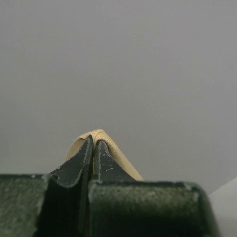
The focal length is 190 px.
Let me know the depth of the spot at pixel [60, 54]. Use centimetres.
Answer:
35 cm
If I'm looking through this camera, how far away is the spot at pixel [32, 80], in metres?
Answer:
0.37 m
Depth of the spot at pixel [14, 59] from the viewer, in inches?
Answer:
13 in
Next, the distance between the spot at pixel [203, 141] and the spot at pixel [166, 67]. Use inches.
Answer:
13 in
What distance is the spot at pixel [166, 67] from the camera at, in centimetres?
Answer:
41 cm
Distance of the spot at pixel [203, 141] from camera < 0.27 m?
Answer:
no
